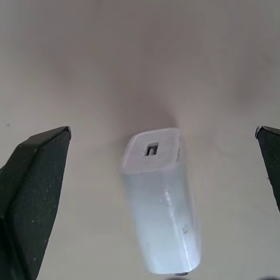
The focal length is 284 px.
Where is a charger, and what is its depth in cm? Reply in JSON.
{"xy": [161, 201], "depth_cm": 10.1}
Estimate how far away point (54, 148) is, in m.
0.086
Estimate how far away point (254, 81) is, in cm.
11.9
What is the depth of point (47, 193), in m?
0.079
